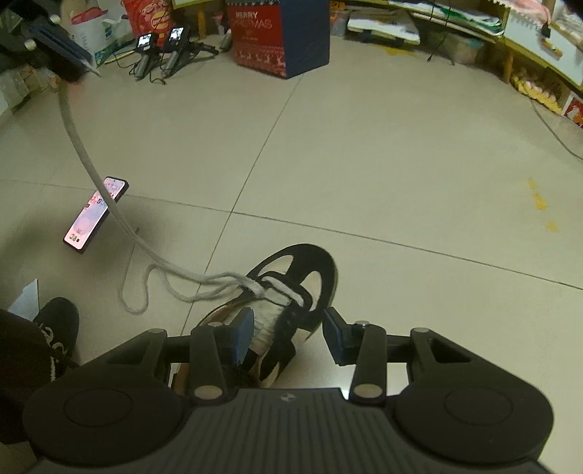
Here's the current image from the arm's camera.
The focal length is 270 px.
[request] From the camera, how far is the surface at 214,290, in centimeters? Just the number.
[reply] 33.4
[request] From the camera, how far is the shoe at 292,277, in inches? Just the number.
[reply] 11.2
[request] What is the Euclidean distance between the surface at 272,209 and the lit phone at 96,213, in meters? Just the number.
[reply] 0.325
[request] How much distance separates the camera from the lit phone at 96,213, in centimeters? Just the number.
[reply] 40.0
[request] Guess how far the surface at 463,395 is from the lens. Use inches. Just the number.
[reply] 1.8
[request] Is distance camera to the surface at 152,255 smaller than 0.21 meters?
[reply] Nope
